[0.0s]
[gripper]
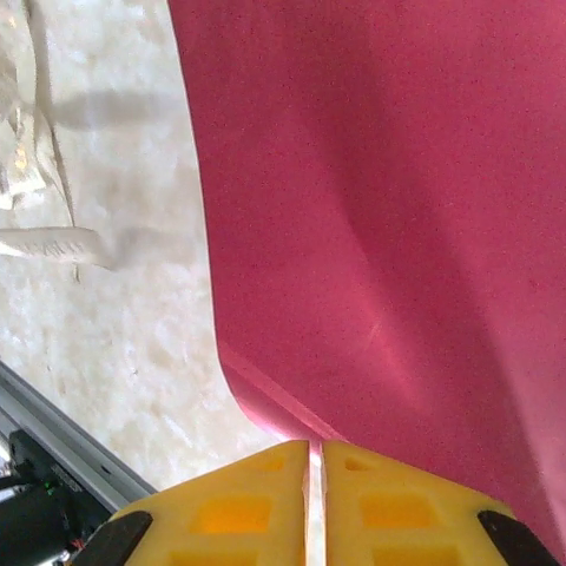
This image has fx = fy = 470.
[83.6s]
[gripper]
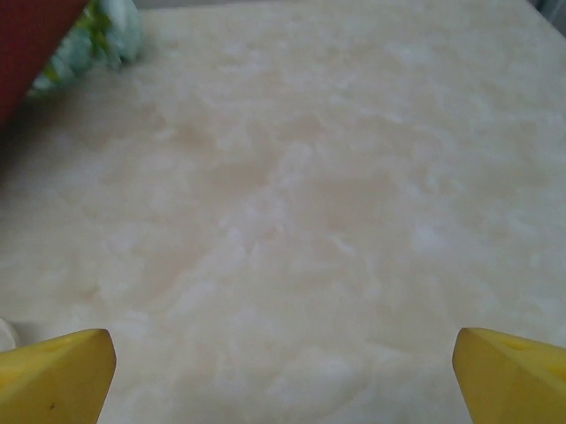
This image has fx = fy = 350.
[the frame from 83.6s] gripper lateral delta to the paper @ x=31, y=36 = left 16.3 centimetres
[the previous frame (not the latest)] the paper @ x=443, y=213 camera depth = 16.7 centimetres
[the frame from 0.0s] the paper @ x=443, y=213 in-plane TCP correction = right 4.7 centimetres / up 2.4 centimetres
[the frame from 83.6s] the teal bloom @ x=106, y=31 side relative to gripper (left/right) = left
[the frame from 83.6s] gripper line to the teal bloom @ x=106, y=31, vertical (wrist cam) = up 8.7 centimetres
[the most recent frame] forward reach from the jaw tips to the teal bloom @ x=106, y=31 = 27.5 centimetres
